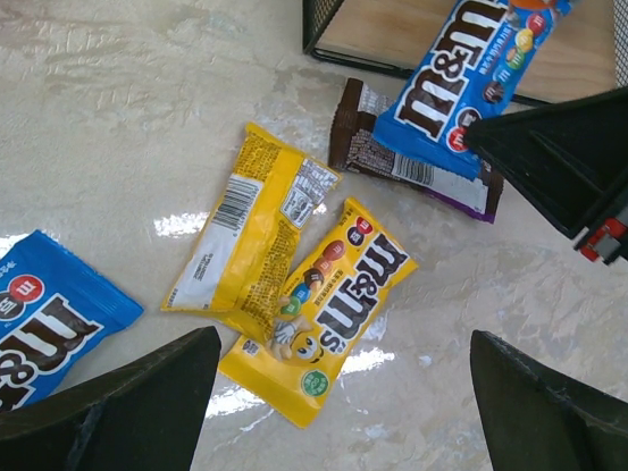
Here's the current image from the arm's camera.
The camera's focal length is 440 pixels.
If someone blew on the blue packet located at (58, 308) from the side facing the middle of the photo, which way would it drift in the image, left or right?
left

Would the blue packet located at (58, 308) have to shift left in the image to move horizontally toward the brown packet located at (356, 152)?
no

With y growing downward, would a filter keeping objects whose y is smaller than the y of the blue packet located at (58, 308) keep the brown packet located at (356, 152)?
yes

